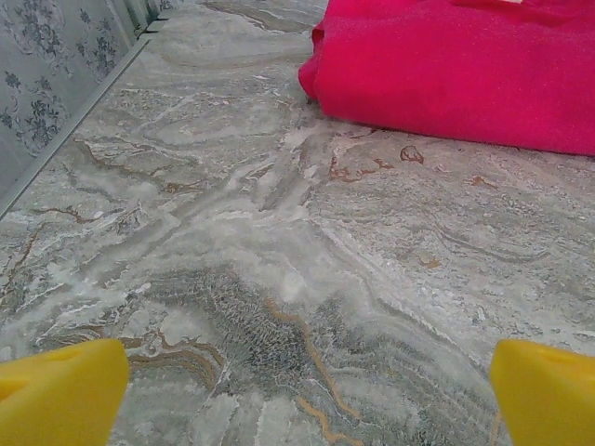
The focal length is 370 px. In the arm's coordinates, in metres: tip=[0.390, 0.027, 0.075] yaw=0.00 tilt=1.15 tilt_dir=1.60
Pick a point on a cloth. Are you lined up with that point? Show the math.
Cloth: at (496, 72)
Where the gripper would land if lowered vertically: (317, 413)
Gap right in the picture ≈ 0.103 m
Gap up in the picture ≈ 0.158 m
Picture right, in the arm's axes = (cos(yaw), sin(yaw)) = (cos(0.00), sin(0.00)) = (1.000, 0.000)
Picture up, in the arm's axes = (-sin(yaw), cos(yaw)) = (0.000, 1.000)
Move = gap right × picture right + gap up × picture up = 0.103 × (1.000, 0.000) + 0.158 × (0.000, 1.000) = (0.103, 0.158) m
Goal = tip + move = (0.390, 0.027) + (0.103, 0.158) = (0.493, 0.185) m
Length of the move = √(0.103² + 0.158²) = 0.189 m
Lined up (within 0.02 m)? 0.189 ≥ 0.02, so no
